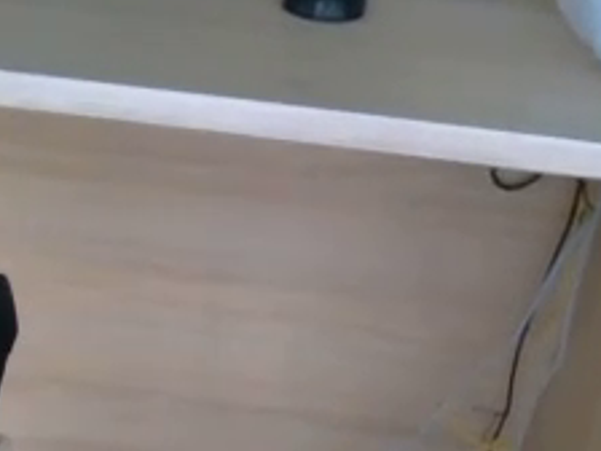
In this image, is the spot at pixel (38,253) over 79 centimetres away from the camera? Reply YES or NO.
YES
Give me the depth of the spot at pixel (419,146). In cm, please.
The z-distance from the camera to the spot at pixel (419,146) is 41.5 centimetres.
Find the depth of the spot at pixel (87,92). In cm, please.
The camera is separated from the spot at pixel (87,92) by 41.4 centimetres.
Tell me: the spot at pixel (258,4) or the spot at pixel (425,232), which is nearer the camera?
Depth-wise, of the spot at pixel (258,4) and the spot at pixel (425,232), the nearer is the spot at pixel (258,4).
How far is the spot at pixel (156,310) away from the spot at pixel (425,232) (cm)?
Measured point to point, the spot at pixel (156,310) and the spot at pixel (425,232) are 33.5 centimetres apart.
